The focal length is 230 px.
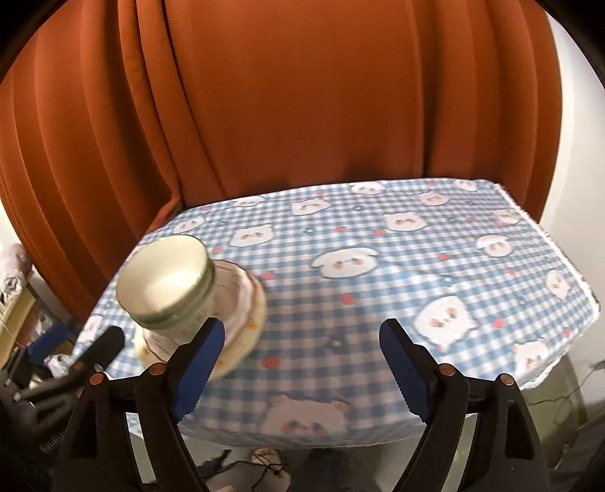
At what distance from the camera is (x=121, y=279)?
0.223 meters

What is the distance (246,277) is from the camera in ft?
1.025

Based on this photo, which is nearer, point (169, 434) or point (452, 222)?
point (169, 434)

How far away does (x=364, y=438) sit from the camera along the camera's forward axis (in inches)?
7.88

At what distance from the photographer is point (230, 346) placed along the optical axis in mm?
241

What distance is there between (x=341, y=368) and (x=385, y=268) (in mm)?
187

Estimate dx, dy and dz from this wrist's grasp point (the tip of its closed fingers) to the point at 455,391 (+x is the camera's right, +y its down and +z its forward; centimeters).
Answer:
(5.4, 1.0, -7.0)

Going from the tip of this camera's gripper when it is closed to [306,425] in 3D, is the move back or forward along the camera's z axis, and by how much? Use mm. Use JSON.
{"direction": "forward", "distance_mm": 77}

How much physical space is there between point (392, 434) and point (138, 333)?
14.43 inches

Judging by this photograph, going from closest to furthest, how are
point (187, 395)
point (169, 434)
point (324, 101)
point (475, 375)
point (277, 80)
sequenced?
point (169, 434) → point (187, 395) → point (475, 375) → point (277, 80) → point (324, 101)

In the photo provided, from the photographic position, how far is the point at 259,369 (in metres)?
0.265

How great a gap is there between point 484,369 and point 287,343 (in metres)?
0.270

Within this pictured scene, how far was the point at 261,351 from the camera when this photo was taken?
0.284 metres

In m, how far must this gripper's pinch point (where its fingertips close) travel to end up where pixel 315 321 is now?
0.191

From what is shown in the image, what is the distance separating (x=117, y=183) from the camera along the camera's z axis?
0.520 meters

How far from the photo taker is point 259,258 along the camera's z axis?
1.422ft

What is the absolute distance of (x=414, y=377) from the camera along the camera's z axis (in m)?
0.073

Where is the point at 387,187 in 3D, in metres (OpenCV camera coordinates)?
(0.243, -0.202, 0.604)

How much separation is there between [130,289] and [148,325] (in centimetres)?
6.9

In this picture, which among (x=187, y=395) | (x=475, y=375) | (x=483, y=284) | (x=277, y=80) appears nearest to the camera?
(x=187, y=395)

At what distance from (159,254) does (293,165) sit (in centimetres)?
45.3

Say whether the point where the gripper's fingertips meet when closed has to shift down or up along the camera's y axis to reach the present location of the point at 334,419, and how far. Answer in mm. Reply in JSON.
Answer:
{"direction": "down", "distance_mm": 136}

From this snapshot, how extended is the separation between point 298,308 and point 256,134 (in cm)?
45.7

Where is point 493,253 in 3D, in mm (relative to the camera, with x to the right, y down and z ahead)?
(393, -14, 356)

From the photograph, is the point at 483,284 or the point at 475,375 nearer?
the point at 475,375

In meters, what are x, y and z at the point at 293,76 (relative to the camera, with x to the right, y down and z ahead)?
(-0.018, -0.437, 0.430)

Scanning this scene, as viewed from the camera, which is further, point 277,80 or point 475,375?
point 277,80
